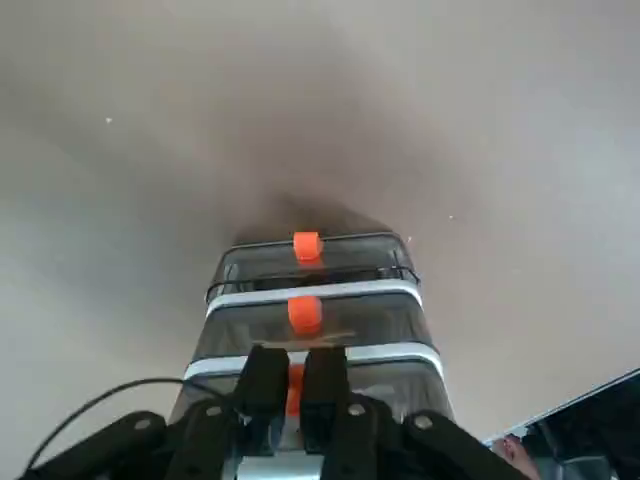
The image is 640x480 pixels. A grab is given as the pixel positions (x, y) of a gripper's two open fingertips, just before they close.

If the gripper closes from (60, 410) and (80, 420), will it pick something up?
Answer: Yes

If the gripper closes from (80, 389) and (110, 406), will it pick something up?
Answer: Yes

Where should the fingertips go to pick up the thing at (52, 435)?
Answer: [[78, 394], [102, 408]]

